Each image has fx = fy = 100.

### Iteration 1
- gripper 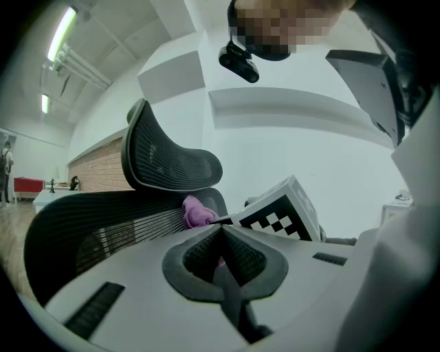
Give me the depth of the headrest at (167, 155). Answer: 15.4 cm
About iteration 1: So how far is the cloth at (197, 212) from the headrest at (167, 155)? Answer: 12.1 cm
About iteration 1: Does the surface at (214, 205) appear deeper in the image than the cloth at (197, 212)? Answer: yes

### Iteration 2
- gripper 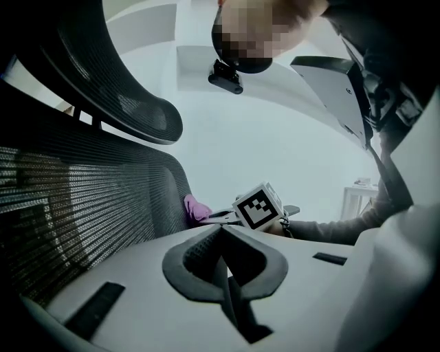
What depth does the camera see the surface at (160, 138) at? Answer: 18.3 cm
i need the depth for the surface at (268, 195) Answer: 15.7 cm
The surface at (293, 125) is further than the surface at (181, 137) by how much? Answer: 9.0 cm

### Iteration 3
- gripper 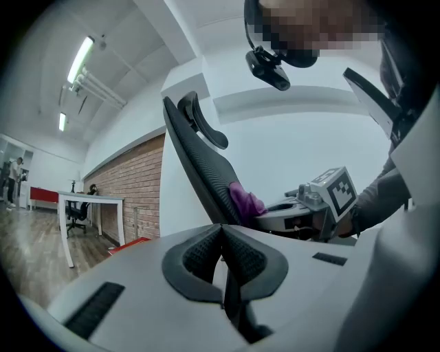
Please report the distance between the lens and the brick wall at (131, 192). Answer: 105.0 cm
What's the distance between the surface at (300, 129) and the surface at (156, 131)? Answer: 129.7 cm

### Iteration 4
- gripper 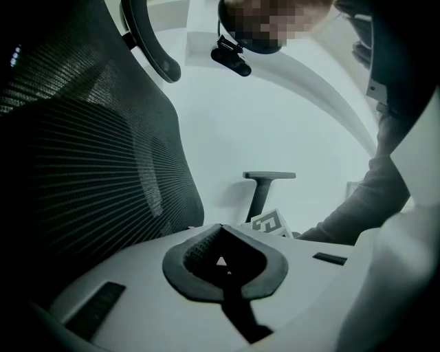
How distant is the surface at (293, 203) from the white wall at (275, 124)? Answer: 45.5 cm
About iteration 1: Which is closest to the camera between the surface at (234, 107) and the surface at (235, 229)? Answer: the surface at (235, 229)
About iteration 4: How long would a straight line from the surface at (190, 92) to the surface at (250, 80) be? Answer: 35.6 cm

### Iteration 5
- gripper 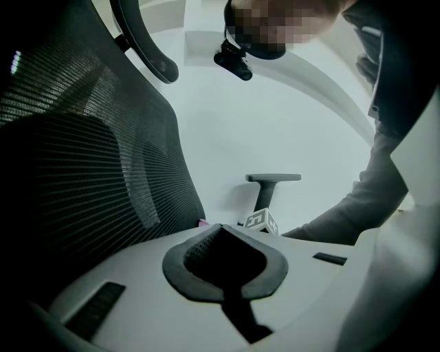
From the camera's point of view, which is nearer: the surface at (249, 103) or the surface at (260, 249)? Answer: the surface at (260, 249)
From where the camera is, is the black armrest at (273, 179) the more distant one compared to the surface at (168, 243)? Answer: yes
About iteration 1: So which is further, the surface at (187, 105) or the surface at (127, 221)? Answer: the surface at (187, 105)
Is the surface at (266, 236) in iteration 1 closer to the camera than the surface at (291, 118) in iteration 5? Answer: yes
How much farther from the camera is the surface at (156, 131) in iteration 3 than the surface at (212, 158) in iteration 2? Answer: 48.6 cm
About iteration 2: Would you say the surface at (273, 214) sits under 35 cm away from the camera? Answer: yes
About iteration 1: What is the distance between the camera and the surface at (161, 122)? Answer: 47.5 cm
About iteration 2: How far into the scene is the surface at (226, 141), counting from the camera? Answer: 45.0 cm
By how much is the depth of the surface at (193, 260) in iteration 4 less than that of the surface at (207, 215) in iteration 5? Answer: 37.4 cm
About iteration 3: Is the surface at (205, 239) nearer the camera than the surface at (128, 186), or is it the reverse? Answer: the surface at (205, 239)
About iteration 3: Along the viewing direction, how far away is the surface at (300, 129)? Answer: 63.5 cm
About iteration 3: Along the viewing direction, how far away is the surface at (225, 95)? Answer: 71.3 cm
